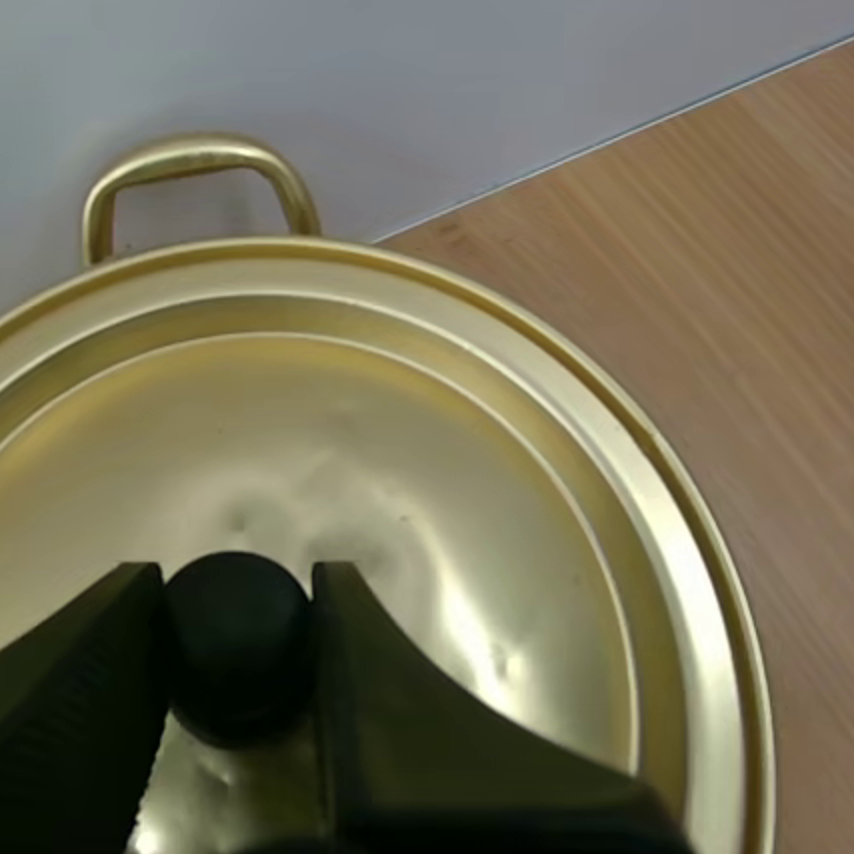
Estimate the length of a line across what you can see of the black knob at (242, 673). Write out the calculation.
Physical span ~ 2.9 cm
Opposite edges: (233, 553), (248, 742)
Apparent span = sqrt((248 - 233)**2 + (742 - 553)**2) = 190 px
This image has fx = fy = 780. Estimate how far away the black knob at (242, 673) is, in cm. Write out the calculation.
Depth = focal length * physical span / apparent span = 780 * 2.9 / 190 = 11.9 cm
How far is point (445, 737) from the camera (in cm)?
6.5
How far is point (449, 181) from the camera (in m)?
0.259
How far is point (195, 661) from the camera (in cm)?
11.5
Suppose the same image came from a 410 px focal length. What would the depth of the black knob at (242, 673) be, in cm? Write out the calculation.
Depth = focal length * physical span / apparent span = 410 * 2.9 / 190 = 6.3 cm
